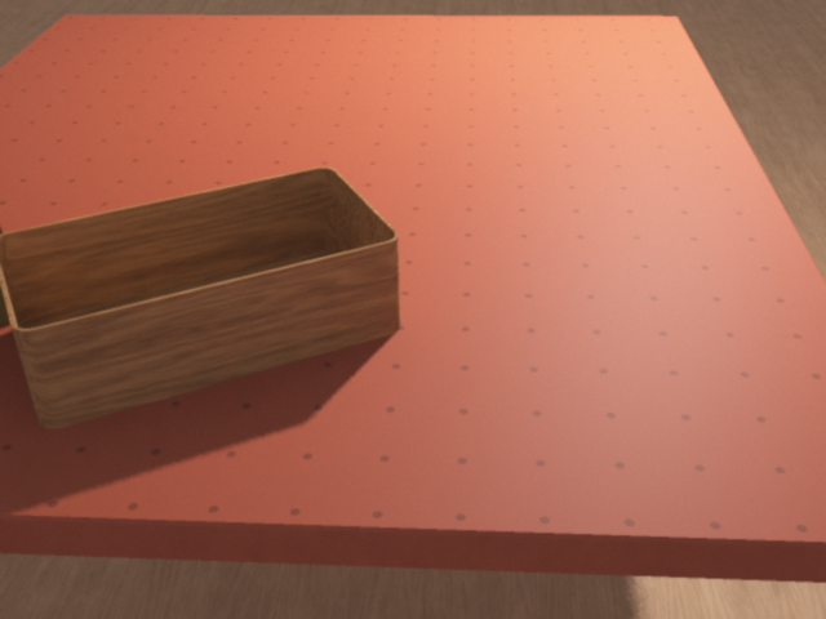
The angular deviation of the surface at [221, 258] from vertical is 0 degrees.
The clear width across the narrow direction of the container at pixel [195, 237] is 12.3 centimeters.
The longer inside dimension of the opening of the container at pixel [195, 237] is 23.5 centimeters.
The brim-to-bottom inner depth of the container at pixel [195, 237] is 6.9 centimeters.
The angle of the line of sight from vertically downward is 57 degrees.
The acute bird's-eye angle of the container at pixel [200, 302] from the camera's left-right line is 26 degrees.
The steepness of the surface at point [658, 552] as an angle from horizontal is 90 degrees.
